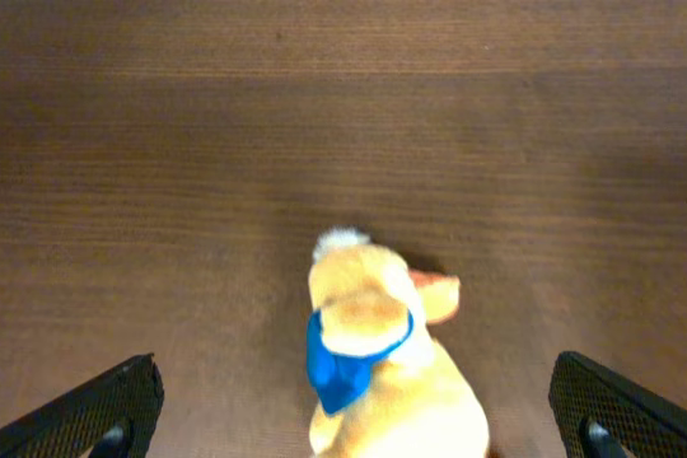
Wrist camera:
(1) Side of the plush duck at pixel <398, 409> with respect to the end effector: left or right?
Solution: right
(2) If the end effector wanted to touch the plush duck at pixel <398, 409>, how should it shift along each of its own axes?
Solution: right by 1.5 centimeters, down by 5.2 centimeters, forward by 3.5 centimeters
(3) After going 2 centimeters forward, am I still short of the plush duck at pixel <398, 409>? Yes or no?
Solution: yes
